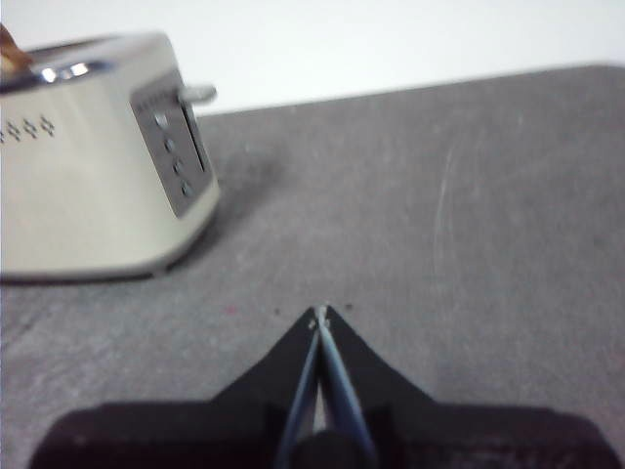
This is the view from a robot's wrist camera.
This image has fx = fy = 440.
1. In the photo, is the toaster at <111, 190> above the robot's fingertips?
Yes
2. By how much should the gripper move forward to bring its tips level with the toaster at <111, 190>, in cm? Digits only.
21.5
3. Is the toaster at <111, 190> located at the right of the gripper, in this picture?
No
